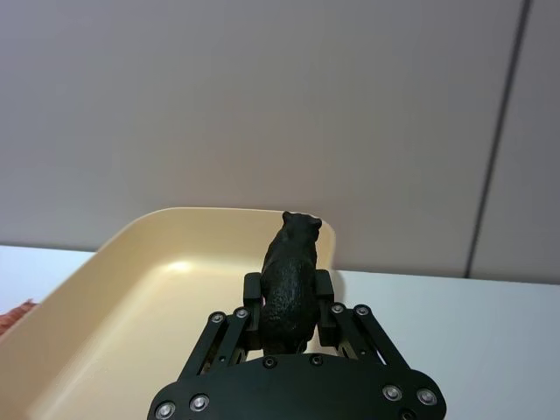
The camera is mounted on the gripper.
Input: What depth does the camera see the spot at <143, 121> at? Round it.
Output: 36 cm
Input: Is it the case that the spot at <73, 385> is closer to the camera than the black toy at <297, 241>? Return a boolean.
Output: False
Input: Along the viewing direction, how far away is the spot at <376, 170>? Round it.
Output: 33 cm
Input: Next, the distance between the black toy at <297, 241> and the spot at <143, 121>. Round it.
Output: 26 cm
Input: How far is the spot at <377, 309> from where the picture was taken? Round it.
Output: 36 cm
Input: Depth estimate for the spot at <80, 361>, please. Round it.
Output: 34 cm
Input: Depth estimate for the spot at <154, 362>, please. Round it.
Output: 34 cm
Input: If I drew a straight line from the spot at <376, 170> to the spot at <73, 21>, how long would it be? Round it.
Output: 31 cm
